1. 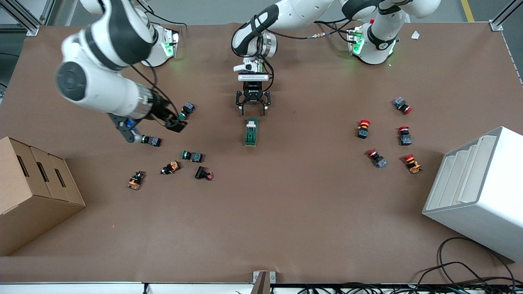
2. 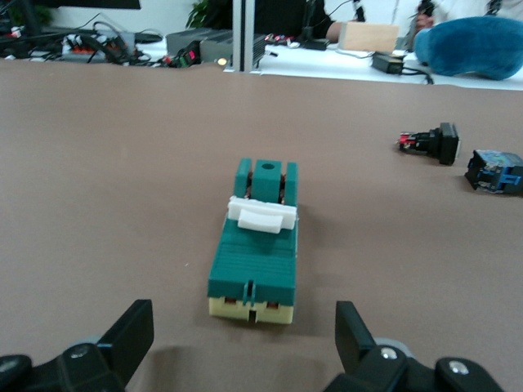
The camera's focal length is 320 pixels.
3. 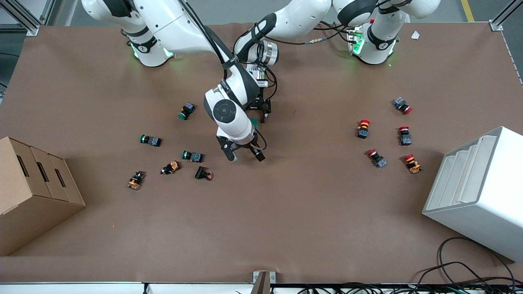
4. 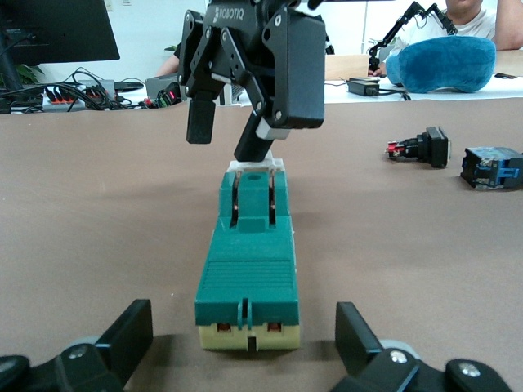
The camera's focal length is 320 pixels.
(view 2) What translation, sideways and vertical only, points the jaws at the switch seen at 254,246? 0.5 centimeters right, 3.7 centimeters up.
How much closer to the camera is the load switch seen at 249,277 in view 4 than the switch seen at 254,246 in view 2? 3.2 centimeters.
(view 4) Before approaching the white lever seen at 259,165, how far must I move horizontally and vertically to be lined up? 0.7 centimeters right, 8.1 centimeters up.
